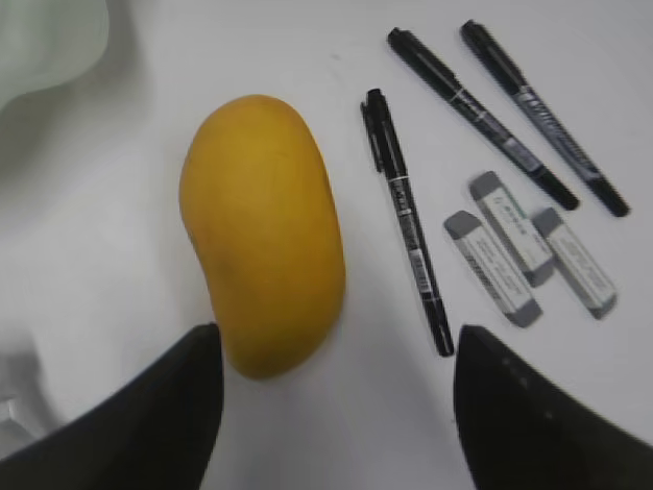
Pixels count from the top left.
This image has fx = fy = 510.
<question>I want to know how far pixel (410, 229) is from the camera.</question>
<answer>Roughly 257 mm from the viewpoint.</answer>
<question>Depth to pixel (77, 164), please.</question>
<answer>234 mm or so.</answer>
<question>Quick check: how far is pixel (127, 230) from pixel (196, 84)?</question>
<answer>It comes to 79 mm.</answer>
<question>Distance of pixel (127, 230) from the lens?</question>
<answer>I'd say 235 mm.</answer>
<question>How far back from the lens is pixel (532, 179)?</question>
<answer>About 284 mm from the camera.</answer>
